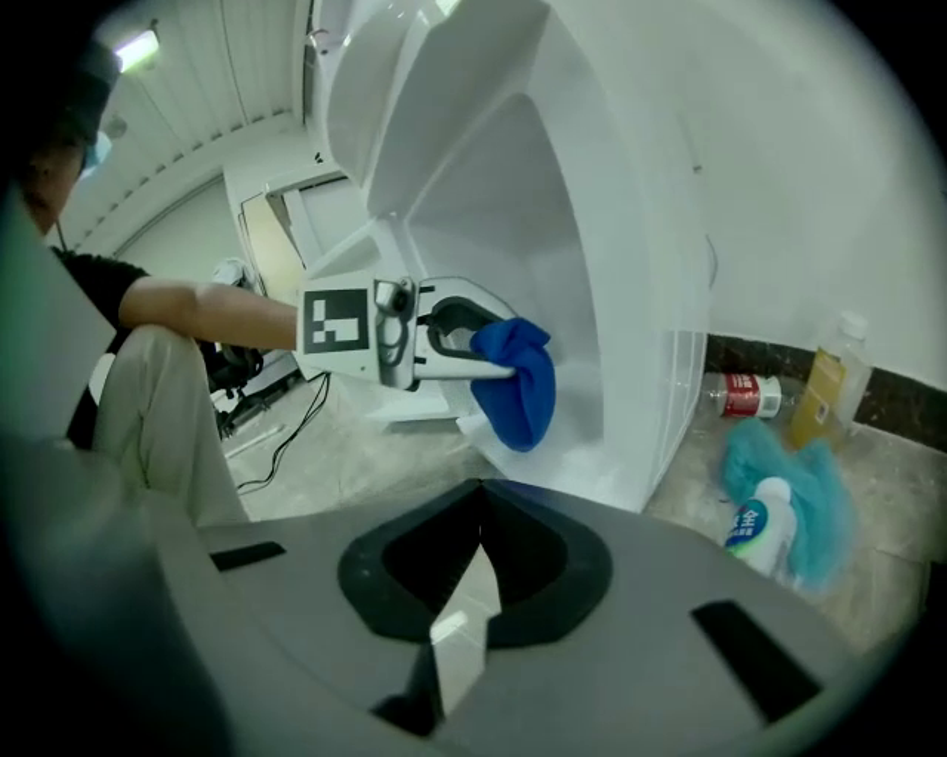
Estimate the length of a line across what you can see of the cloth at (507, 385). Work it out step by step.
True span ≈ 8.4 cm
Endpoints: (471, 385), (555, 385)
Span in the image = 555 − 471 = 84 px
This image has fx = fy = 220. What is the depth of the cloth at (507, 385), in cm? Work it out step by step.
Distance from the camera = focal length × true span ÷ span in the image = 220 × 8.4 ÷ 84 = 22.0 cm
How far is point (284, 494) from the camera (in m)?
0.414
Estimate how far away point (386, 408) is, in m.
0.491
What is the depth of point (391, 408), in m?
0.483
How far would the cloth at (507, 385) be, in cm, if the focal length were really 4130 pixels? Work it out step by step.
Distance from the camera = focal length × true span ÷ span in the image = 4130 × 8.4 ÷ 84 = 413.0 cm
